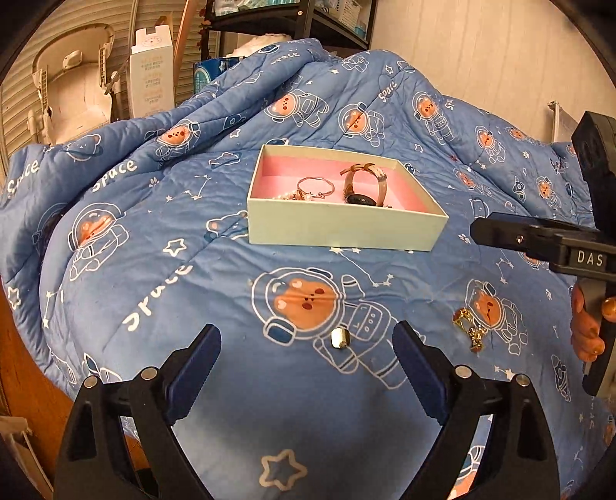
Tell me the distance from the viewpoint to the spot at pixel x=455, y=163. Give it in m. Just the number. 0.465
depth check: the spot at pixel x=472, y=88 vs the spot at pixel x=113, y=252, which is farther spot at pixel x=472, y=88
What's the length of the vector from the spot at pixel x=357, y=264 to the spot at pixel x=113, y=252? Give it in m. Just the number. 0.232
Roughly how far is the spot at pixel x=472, y=88 from the spot at pixel x=138, y=279 in the actual scene? Give it in m. Just the number. 1.584
